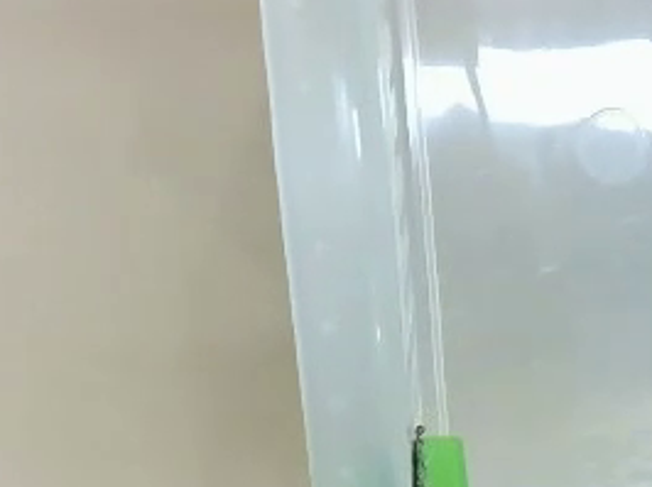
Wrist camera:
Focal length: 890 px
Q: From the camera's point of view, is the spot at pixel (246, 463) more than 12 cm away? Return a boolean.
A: True
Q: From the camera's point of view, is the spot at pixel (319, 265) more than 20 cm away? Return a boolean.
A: False
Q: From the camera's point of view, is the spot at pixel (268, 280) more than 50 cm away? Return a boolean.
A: False
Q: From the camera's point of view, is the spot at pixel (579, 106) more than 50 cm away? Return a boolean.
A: False
